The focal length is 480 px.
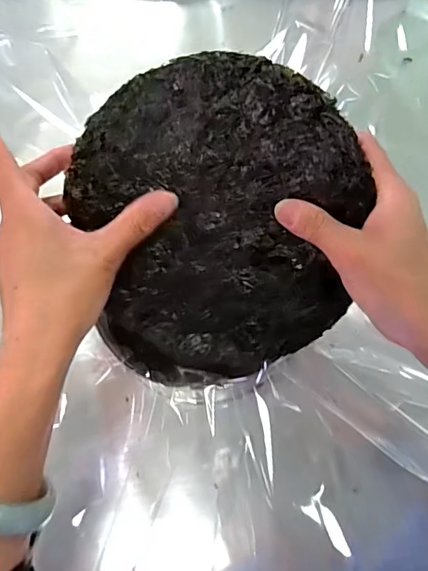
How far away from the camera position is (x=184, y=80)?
0.279 meters

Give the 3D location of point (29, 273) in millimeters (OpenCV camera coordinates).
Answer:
(-102, -8, 274)

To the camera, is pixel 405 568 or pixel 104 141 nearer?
pixel 104 141

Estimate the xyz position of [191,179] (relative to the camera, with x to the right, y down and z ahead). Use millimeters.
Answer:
(-14, -70, 306)

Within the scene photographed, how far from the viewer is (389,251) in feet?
0.889

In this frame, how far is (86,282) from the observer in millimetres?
282

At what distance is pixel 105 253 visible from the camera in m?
0.286

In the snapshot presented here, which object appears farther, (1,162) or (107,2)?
(107,2)

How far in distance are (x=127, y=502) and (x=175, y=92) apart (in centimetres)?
36.8

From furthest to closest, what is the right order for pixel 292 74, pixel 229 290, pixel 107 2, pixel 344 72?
pixel 107 2 → pixel 344 72 → pixel 229 290 → pixel 292 74

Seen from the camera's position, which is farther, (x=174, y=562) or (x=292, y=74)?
(x=174, y=562)

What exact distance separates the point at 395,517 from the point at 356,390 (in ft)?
0.339

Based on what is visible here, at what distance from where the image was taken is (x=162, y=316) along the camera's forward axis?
0.341 m

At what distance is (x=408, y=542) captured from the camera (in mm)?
414

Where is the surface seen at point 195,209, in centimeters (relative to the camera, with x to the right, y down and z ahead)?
(-1.2, -5.1, 31.3)

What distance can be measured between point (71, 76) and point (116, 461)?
438 millimetres

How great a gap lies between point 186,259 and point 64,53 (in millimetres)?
408

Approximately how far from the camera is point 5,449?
0.867 ft

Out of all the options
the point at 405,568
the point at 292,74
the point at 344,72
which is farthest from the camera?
the point at 344,72

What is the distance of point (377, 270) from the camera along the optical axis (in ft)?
0.899

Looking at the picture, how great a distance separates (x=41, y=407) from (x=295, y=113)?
21.6 cm

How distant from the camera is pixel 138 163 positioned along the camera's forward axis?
0.309 metres

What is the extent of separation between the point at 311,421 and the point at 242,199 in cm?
24.2
